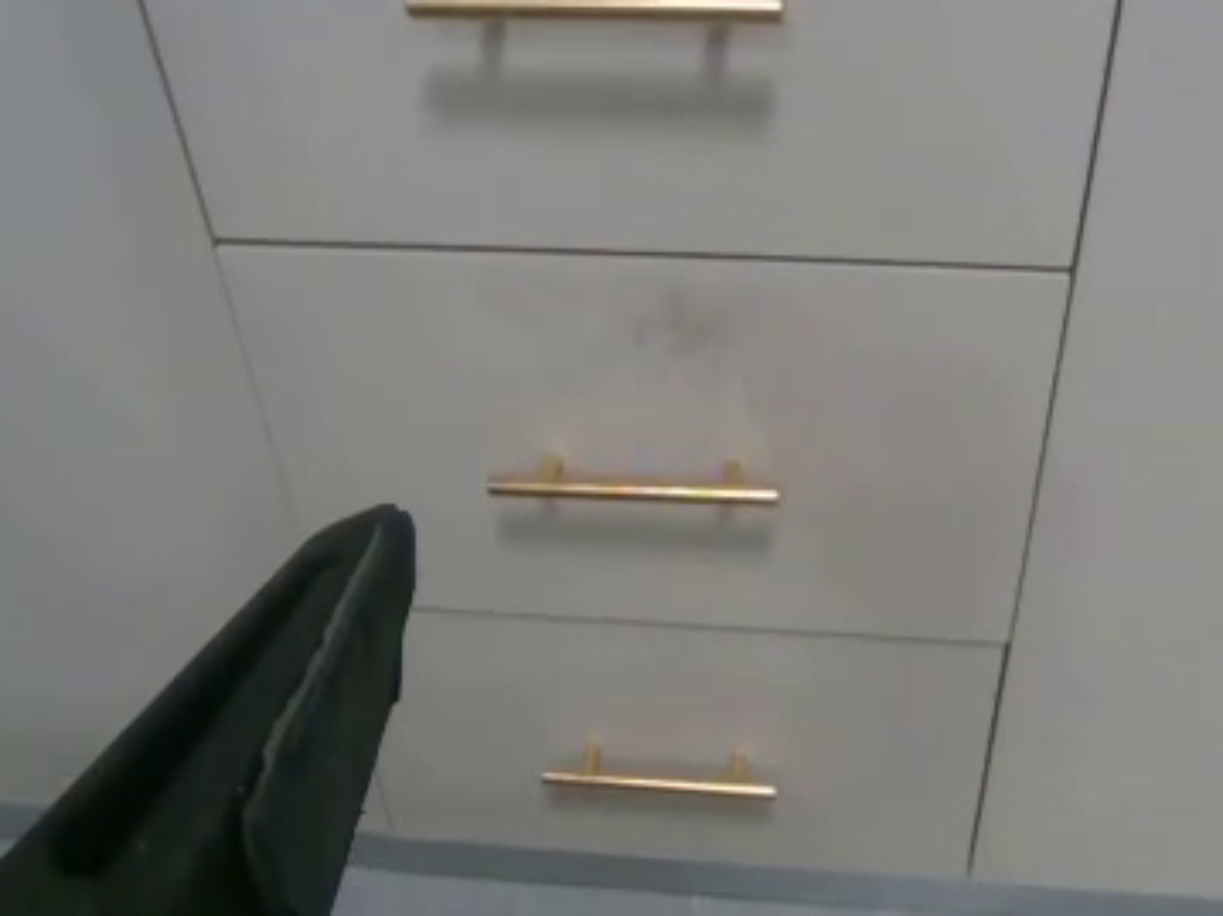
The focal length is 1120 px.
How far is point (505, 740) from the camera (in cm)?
74.1
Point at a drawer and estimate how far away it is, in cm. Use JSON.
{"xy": [870, 127], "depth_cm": 46.3}
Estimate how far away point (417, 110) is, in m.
0.475
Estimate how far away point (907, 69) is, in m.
0.446
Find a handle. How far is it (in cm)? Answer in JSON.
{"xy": [734, 788], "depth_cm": 71.7}
